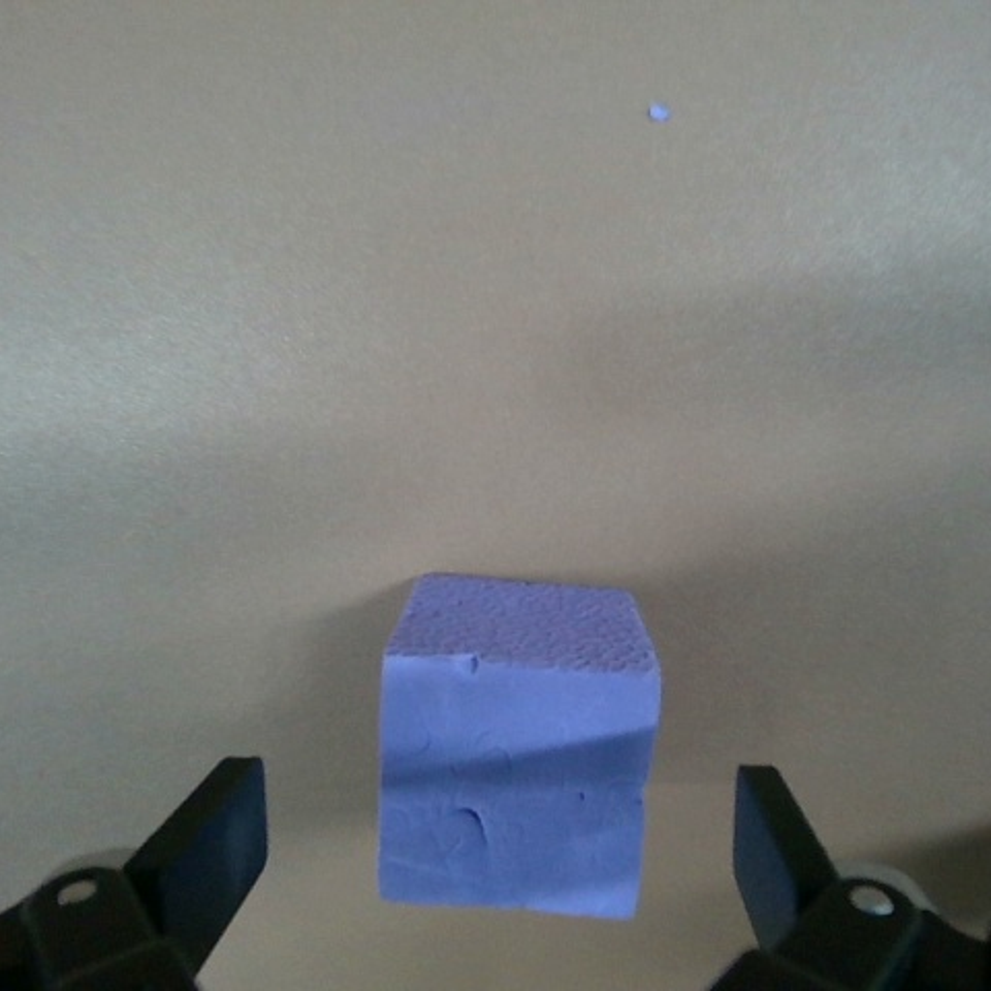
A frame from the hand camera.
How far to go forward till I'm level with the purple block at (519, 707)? 0.7cm
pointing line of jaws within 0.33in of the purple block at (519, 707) no
